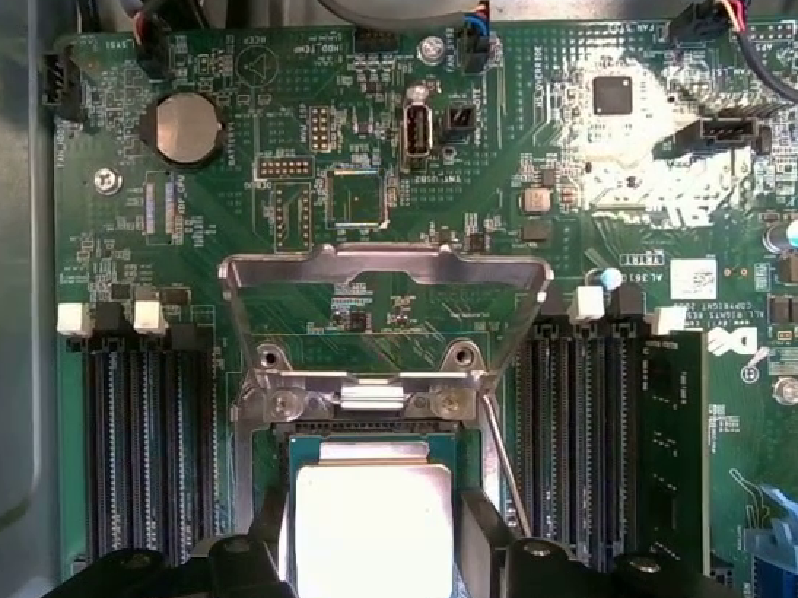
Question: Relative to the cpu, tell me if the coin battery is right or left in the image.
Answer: left

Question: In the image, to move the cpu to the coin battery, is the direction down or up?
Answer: up

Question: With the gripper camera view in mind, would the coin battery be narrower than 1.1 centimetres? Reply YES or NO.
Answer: NO

